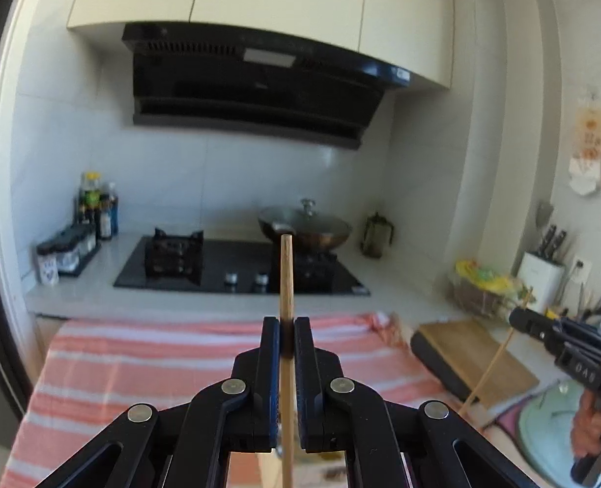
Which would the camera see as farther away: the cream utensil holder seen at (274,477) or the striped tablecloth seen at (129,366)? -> the striped tablecloth
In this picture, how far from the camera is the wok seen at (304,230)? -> approx. 89.0 centimetres
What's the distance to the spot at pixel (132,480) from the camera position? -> approx. 4.2 centimetres
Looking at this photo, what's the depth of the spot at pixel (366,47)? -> approx. 77.3 centimetres
